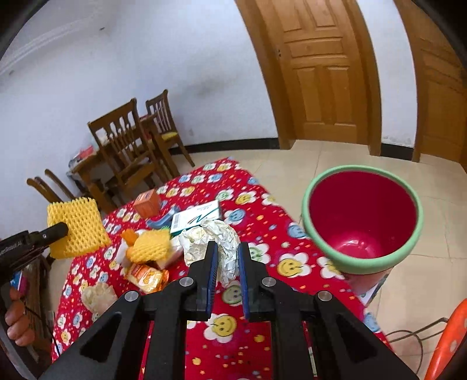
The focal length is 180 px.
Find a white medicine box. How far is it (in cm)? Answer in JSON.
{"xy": [193, 217], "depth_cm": 29.6}
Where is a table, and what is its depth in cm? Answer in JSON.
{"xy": [263, 222], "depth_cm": 26.6}
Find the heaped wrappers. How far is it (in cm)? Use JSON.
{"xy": [148, 248], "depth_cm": 22.6}
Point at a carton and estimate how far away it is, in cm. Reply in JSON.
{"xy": [147, 202], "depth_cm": 36.2}
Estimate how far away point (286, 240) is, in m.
0.227
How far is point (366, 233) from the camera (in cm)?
40.0
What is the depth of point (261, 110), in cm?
151.9
